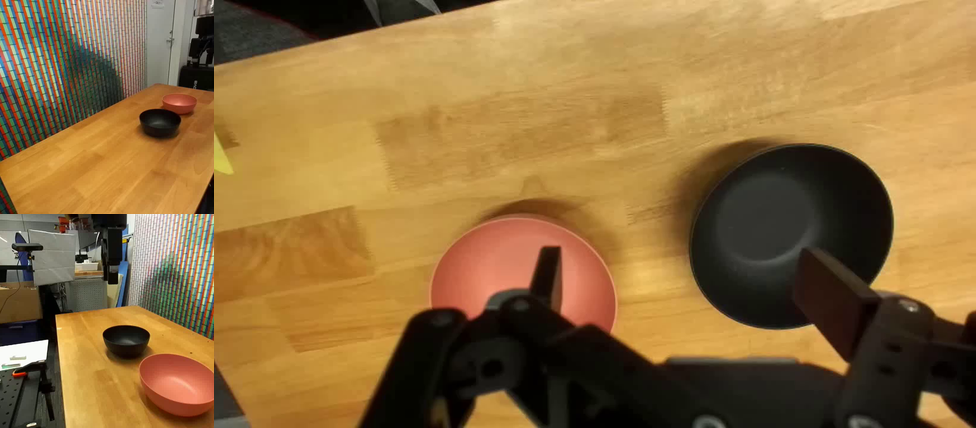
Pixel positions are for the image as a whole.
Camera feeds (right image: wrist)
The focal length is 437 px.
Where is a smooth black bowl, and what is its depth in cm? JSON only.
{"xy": [780, 226], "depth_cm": 43.2}
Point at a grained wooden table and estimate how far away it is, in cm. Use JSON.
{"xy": [572, 120], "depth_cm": 40.9}
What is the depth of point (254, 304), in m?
0.478
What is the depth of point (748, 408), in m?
0.083
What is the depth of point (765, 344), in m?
0.484
